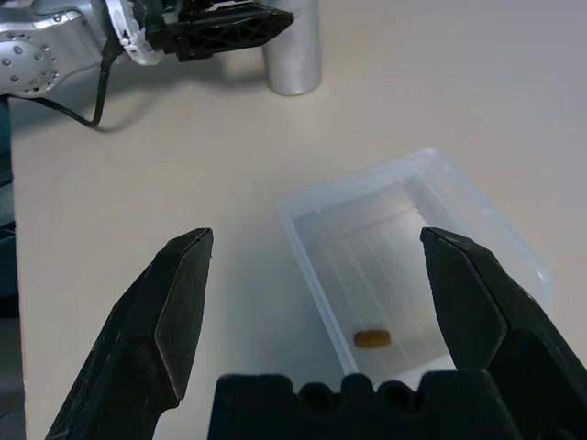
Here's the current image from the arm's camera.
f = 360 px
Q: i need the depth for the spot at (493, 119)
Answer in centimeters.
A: approximately 31.3 centimeters
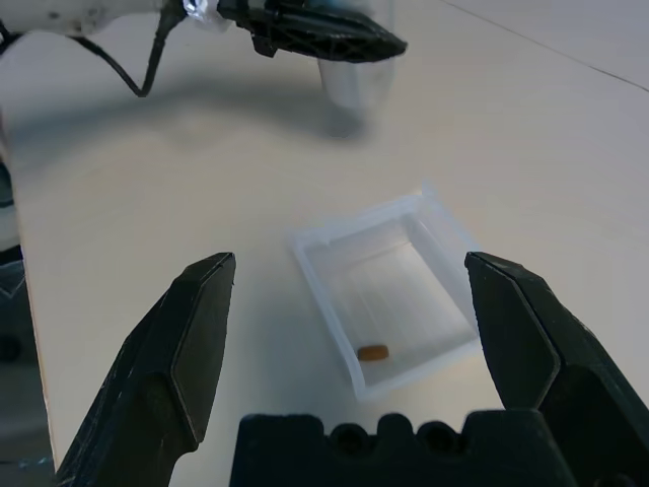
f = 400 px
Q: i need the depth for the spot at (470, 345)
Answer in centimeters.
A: approximately 24.0 centimeters
